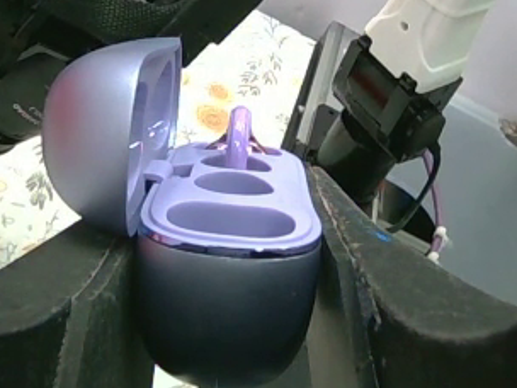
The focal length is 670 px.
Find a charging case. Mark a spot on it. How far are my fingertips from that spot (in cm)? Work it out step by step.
Where the fingertips would meet: pixel (232, 179), depth ≈ 14.9 cm
Charging case: pixel (220, 220), depth ≈ 9.8 cm
Forward = object depth - fingertip depth = 9.8 - 14.9 = -5.1 cm
Right of the fingertips ≈ -0.1 cm
Down from the fingertips ≈ 0.0 cm
Total distance = sqrt(forward^2 + right^2 + down^2) = sqrt((-5.1)^2 + (-0.1)^2 + 0.0^2) = 5.1 cm
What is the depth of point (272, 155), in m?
0.129
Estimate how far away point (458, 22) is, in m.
0.435
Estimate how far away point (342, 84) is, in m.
0.516
